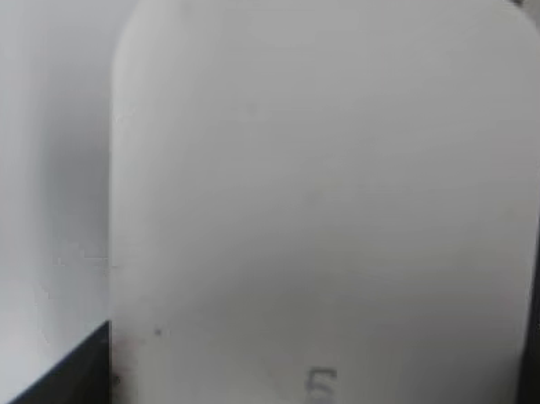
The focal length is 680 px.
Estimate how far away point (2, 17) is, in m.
0.12
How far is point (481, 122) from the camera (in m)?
0.09
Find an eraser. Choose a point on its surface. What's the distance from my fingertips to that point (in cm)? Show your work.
Where the fingertips would meet: at (311, 360), depth ≈ 12.1 cm
Eraser: at (328, 258), depth ≈ 9.4 cm
Forward = object depth - fingertip depth = 9.4 - 12.1 = -2.7 cm
Right of the fingertips ≈ 0.3 cm
Down from the fingertips ≈ -2.0 cm
Distance = sqrt(forward^2 + right^2 + down^2) = sqrt((-2.7)^2 + 0.3^2 + (-2.0)^2) = 3.4 cm
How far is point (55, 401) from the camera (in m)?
0.09
